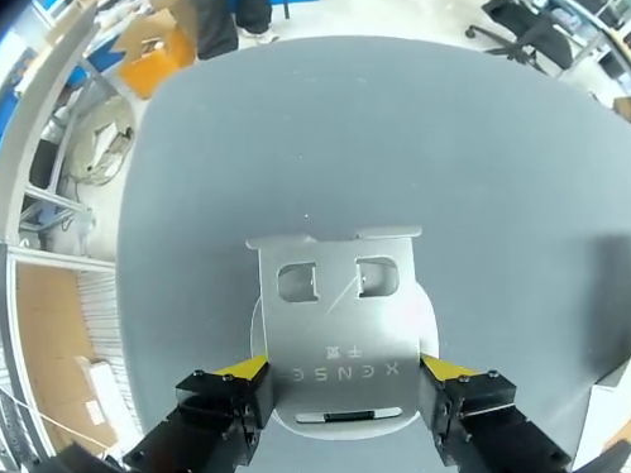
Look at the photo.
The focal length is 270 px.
measured depth of the spot at (299, 232): 206 mm
farther object (the metal phone stand near (340, 318) | the spot at (374, 464)): The spot at (374, 464)
the spot at (181, 125) depth: 239 mm
foreground pick, the spot at (562, 361) vs the spot at (200, 81): The spot at (562, 361)
sensor-to-spot at (161, 306) distance: 202 mm
the spot at (422, 132) distance from lens: 217 mm
Distance (the metal phone stand near (340, 318), the spot at (562, 361)): 261 mm
the spot at (374, 464) to the spot at (422, 132) straight line: 301 mm
